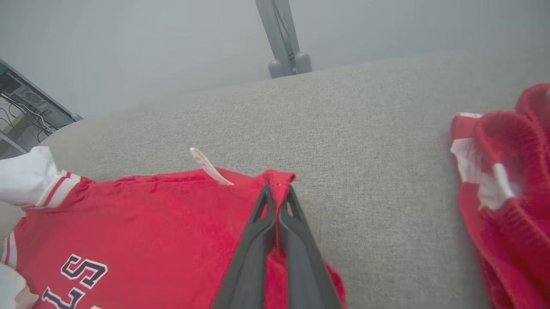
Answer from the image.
**Question:** Estimate the depth separation of pixel (490, 15) relative to pixel (380, 238). Answer in inches. Answer in a sentence.
**Answer:** The distance from the camera to pixel (490, 15) exceeds that to pixel (380, 238) by 10.4 in.

**Question:** depth of pixel (111, 245)
Answer in inches. Answer in a sentence.
**Answer:** From the look of it, pixel (111, 245) is 7.7 in from the camera.

**Question:** ok so pixel (501, 273) and pixel (430, 70), which one is further away from the camera in this shot
Answer in a sentence.
**Answer:** Measured from the camera, the farther of pixel (501, 273) and pixel (430, 70) is pixel (430, 70).

**Question:** Measure how far pixel (111, 245) and pixel (125, 285) are from each other. Answer in inches. Tell me briefly.
**Answer:** distance from pixel (111, 245) to pixel (125, 285) is roughly 1.9 in

